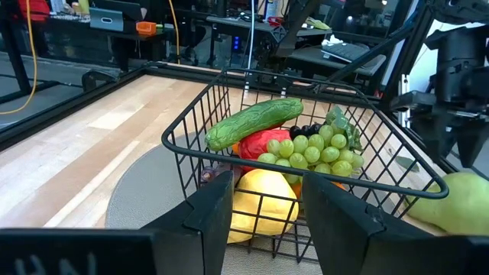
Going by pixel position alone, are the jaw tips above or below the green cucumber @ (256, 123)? Below.
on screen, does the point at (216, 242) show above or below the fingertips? Below.
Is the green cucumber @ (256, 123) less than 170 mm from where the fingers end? No.
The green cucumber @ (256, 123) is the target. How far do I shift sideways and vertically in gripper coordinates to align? Right: 2 mm, down: 37 mm.
